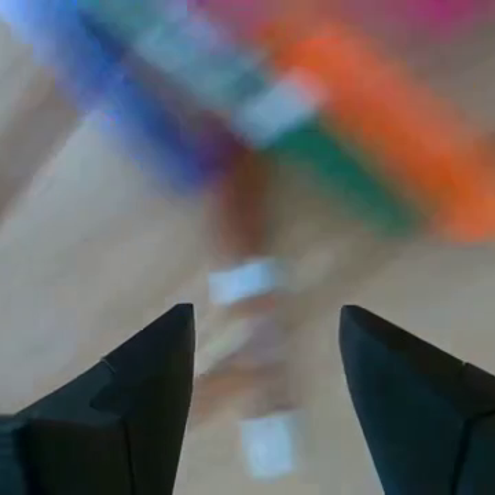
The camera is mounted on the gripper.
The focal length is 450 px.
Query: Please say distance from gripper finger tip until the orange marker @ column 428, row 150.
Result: 6.6 centimeters
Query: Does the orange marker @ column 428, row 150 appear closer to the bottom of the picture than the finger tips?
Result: no
